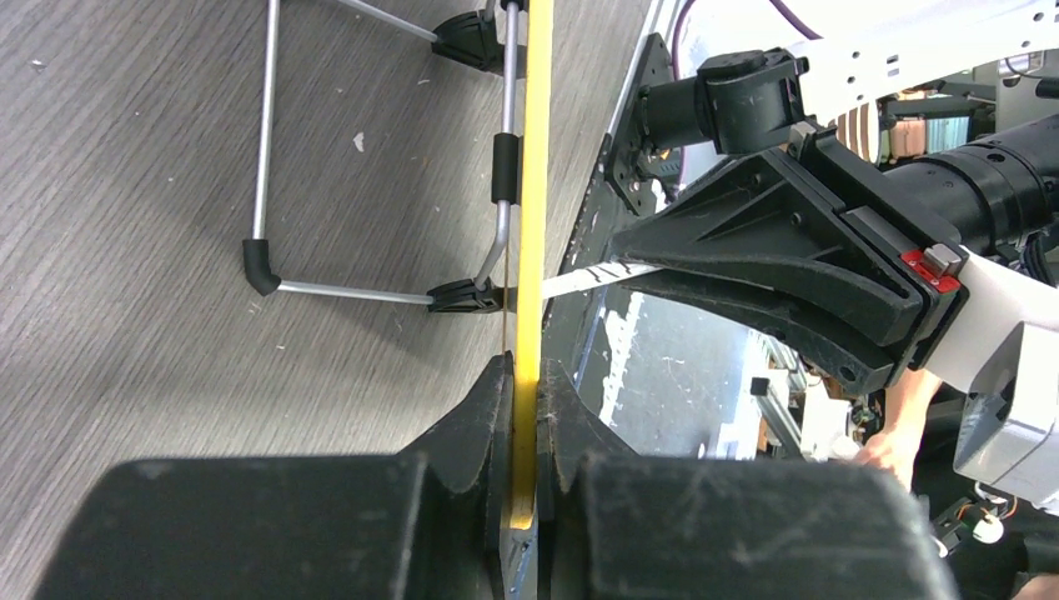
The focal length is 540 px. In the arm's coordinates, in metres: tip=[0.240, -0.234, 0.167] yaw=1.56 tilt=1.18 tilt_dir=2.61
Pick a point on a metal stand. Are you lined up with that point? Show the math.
Metal stand: at (461, 40)
Going straight down, the gripper lands at: (262, 355)
Error right in the picture: about 0.101 m
Error up in the picture: about 0.186 m
Picture right, in the arm's axes = (cos(yaw), sin(yaw)) = (cos(1.56), sin(1.56)) = (0.011, 1.000)
Picture up, in the arm's axes = (-sin(yaw), cos(yaw)) = (-1.000, 0.011)
Move = error right * picture right + error up * picture up = 0.101 * (0.011, 1.000) + 0.186 * (-1.000, 0.011) = (-0.185, 0.103) m
Target = tip + move = (0.240, -0.234) + (-0.185, 0.103) = (0.055, -0.131) m
Length of the move = sqrt((-0.185)^2 + 0.103^2) = 0.212 m
Lined up (within 0.02 m)? 0.212 >= 0.02, so no
